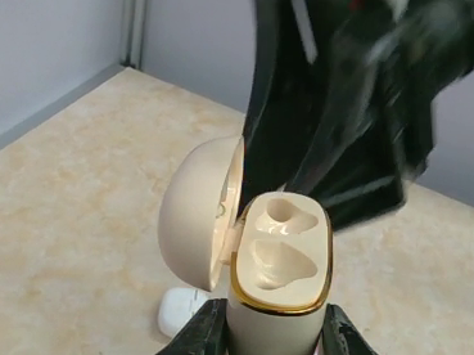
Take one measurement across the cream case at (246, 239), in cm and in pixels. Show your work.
Physical size ≈ 5.1 cm
Endpoints: (190, 155), (315, 341)
Size in the image = √((315 - 190)² + (341 - 155)²) = 224 px
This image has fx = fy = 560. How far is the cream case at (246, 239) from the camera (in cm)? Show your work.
Depth = focal length × physical size / size in the image = 560 × 5.1 / 224 = 12.8 cm
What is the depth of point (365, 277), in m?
0.628
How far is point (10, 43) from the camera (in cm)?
64.0
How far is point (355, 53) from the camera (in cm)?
21.3
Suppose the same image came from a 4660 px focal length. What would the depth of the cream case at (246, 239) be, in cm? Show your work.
Depth = focal length × physical size / size in the image = 4660 × 5.1 / 224 = 106.1 cm
